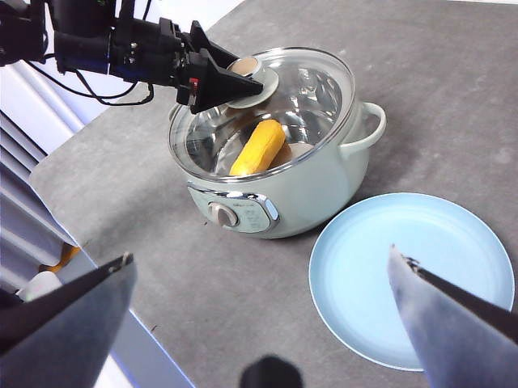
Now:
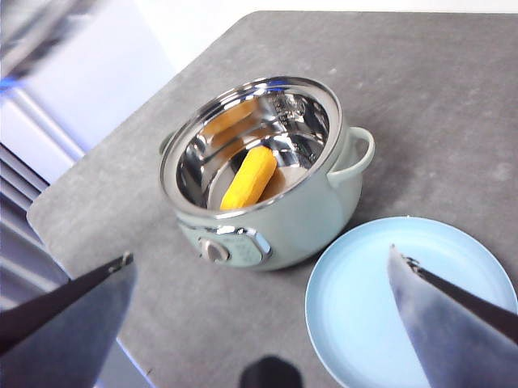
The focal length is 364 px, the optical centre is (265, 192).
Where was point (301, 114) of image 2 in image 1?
[313, 90]
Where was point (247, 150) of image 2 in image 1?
[257, 123]
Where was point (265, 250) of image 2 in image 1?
[273, 217]
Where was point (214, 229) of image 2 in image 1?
[224, 194]
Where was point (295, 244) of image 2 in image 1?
[302, 213]
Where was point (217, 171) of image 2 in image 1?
[227, 140]
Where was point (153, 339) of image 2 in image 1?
[157, 300]
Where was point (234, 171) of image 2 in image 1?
[242, 142]
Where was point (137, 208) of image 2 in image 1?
[142, 177]
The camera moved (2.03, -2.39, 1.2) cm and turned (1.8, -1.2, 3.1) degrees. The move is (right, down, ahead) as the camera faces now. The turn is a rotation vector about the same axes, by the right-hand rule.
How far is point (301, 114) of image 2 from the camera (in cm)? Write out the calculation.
Match in image 1: (313, 90)
Lens distortion: small
Corrected for the turn = (313, 90) rotated by (-1.8, 1.2, -3.1) degrees = (315, 99)
Disparity in y = 99 - 114 = -15 px
Pixels from centre = 99 - 192 = -93 px
Depth = (focal length * move down - pixels from centre * move ahead) / disparity = (364 * (-2.39) - (-93) * 1.2) / (-15) = (-869.96 - (-111.6)) / (-15) = -758.36 / (-15) = 50.6 cm
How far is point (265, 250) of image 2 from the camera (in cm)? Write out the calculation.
Match in image 1: (273, 217)
Lens distortion: small
Corrected for the turn = (273, 217) rotated by (-1.8, 1.2, -3.1) degrees = (282, 228)
Disparity in y = 228 - 250 = -22 px
Pixels from centre = 228 - 192 = 36 px
Depth = (focal length * move down - pixels from centre * move ahead) / disparity = (364 * (-2.39) - 36 * 1.2) / (-22) = (-869.96 - 43.2) / (-22) = -913.16 / (-22) = 41.5 cm
